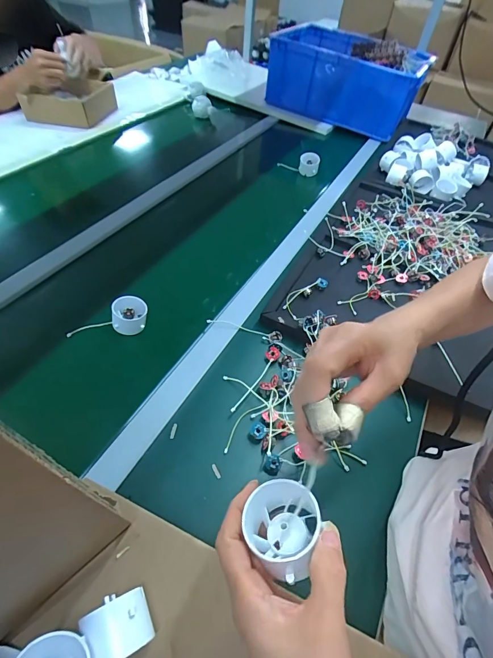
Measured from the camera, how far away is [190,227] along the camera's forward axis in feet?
4.052

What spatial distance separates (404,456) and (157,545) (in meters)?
0.317

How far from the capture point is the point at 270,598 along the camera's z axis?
188mm

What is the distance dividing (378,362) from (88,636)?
283mm

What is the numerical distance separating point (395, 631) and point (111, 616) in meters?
0.252

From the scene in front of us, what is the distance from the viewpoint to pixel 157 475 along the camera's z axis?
15.43 inches

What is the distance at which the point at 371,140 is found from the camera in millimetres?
1103

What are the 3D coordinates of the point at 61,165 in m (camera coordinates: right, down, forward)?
(-0.531, -0.468, 0.976)

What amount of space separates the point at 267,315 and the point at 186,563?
1.109 ft

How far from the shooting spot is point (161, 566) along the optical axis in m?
0.305

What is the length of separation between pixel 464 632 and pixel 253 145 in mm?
1194

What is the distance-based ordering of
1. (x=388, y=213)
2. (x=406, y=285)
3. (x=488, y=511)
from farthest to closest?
(x=388, y=213)
(x=406, y=285)
(x=488, y=511)

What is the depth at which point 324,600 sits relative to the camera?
179 mm

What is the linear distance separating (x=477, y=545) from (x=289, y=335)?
1.138 ft

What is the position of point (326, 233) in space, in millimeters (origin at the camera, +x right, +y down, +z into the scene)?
(165, -197, 701)

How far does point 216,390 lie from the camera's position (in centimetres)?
47.3

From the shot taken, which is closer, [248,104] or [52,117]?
[52,117]

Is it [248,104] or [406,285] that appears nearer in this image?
[406,285]

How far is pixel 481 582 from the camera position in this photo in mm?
205

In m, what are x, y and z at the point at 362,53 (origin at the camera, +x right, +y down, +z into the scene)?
(0.363, -0.862, 1.066)

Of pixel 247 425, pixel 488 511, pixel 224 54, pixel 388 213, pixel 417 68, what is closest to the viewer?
pixel 488 511

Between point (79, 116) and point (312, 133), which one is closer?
point (79, 116)

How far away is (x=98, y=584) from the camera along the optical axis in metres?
0.294
